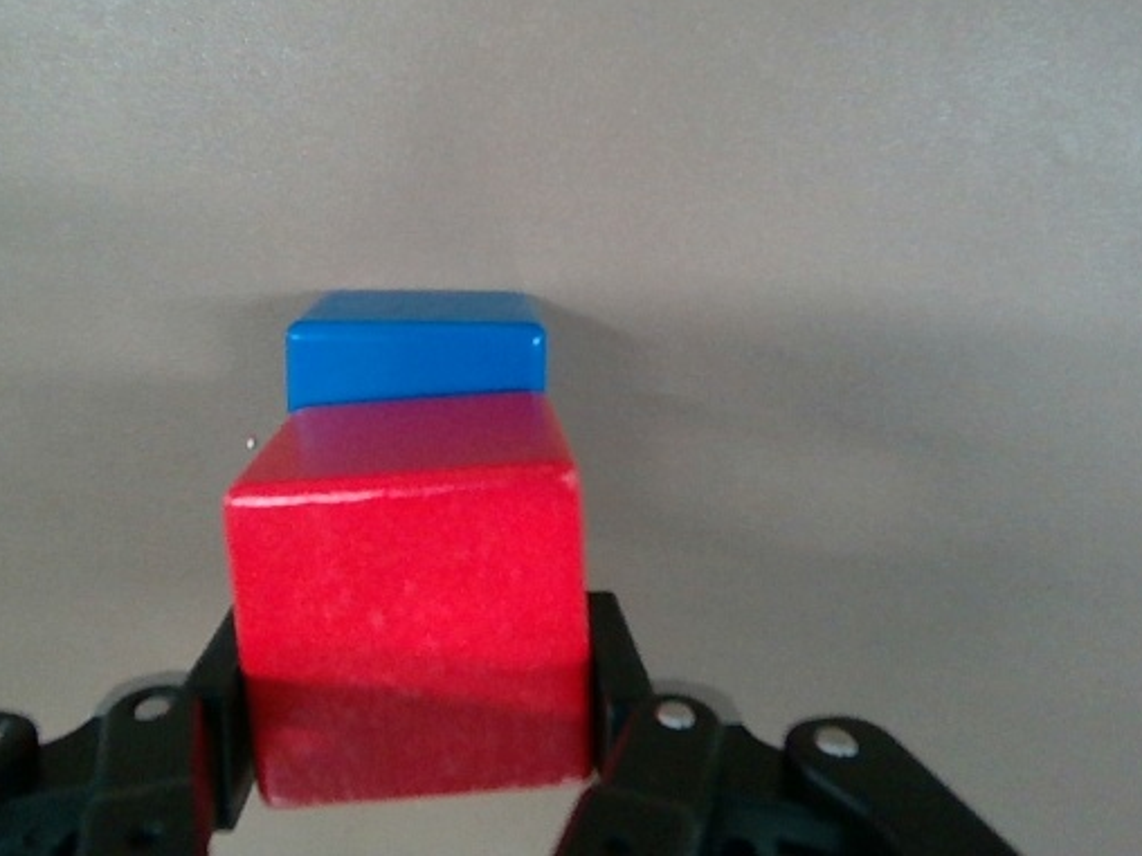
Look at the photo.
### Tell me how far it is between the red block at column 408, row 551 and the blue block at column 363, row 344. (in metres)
0.055 metres

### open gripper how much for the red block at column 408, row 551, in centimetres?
4.9 centimetres

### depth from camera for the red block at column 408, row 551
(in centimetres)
12.0 centimetres

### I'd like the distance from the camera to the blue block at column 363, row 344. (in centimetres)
16.6 centimetres

